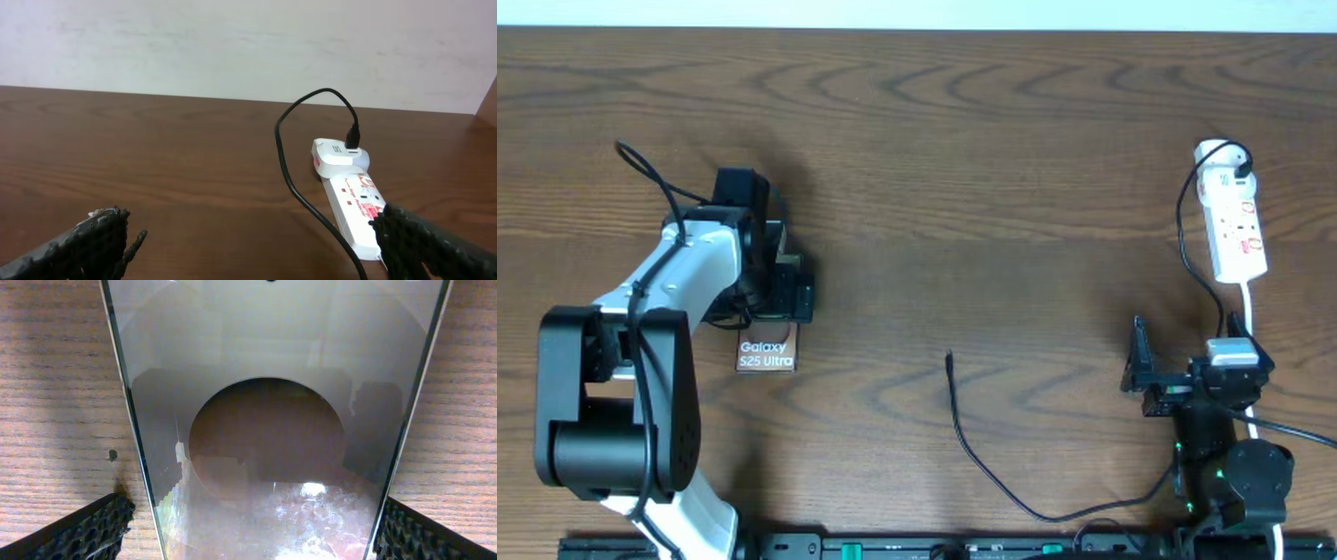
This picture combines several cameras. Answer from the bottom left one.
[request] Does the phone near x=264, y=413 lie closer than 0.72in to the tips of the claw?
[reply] No
